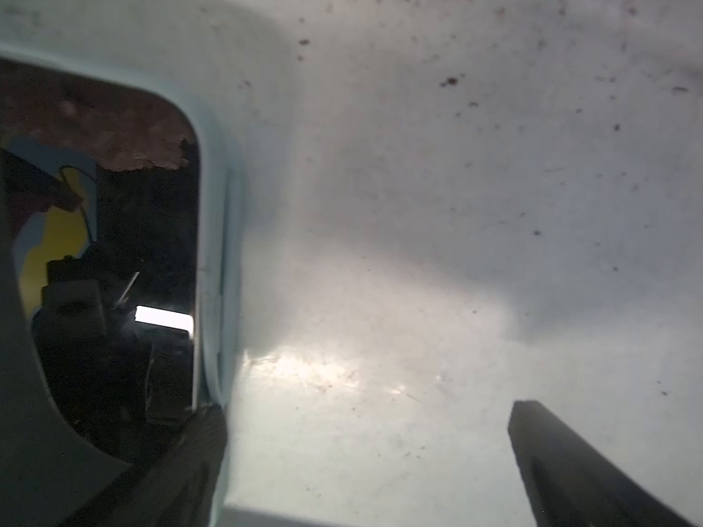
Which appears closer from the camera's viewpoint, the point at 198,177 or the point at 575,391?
the point at 198,177

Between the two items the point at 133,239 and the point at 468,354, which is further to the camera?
the point at 468,354

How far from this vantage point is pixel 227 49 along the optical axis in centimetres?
8.1

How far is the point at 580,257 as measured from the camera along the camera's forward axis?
0.100 metres

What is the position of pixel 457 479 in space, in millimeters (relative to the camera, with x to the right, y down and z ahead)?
(44, 84, 128)

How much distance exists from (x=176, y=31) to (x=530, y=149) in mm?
101

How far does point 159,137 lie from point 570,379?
0.156 m

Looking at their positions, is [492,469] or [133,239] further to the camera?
[492,469]

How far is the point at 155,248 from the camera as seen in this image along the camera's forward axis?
0.090m

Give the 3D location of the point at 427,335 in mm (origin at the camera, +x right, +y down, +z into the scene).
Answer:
(27, 23, 108)

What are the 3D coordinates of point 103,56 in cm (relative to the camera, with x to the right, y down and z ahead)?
(-6.4, -5.0, 8.1)

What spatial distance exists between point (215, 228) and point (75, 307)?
47 millimetres

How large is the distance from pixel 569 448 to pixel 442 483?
71mm

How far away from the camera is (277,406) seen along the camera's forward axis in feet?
0.378

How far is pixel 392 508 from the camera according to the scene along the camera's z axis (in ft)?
0.435

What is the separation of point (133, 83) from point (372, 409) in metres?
0.121

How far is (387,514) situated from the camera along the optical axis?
13.3 cm

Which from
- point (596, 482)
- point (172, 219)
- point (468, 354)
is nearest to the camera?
point (596, 482)

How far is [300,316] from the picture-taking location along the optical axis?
10.5 centimetres

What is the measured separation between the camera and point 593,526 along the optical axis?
0.070 metres

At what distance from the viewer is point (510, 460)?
0.411 feet

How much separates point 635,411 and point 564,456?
74mm

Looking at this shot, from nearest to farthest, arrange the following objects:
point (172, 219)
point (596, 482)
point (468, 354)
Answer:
point (596, 482)
point (172, 219)
point (468, 354)
